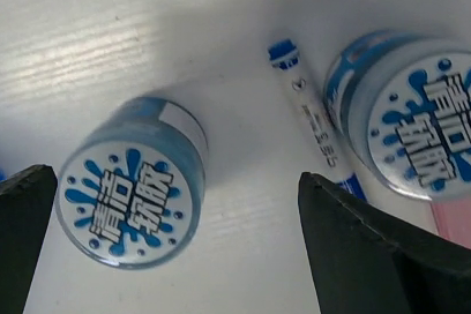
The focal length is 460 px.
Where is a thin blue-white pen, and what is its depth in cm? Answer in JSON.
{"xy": [292, 73], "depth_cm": 22.8}
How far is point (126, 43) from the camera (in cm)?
24.3
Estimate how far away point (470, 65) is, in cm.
16.5
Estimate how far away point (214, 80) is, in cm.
24.5
